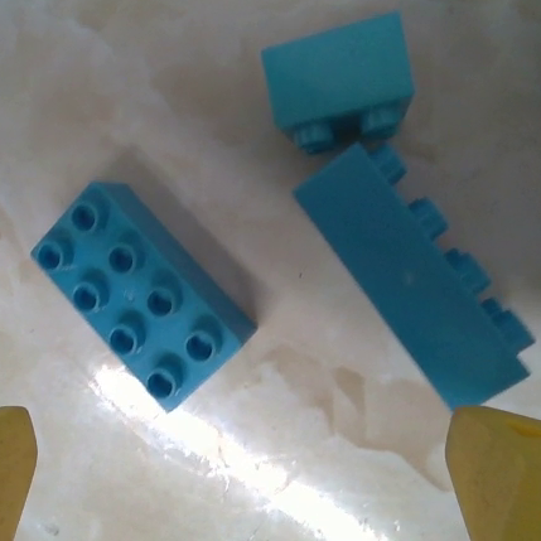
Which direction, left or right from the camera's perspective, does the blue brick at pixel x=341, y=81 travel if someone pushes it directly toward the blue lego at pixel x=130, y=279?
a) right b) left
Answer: b
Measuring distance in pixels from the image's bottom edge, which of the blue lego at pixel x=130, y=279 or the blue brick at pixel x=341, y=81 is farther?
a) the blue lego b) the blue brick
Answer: b
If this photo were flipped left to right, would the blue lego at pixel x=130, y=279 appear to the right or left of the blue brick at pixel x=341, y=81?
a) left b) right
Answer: b
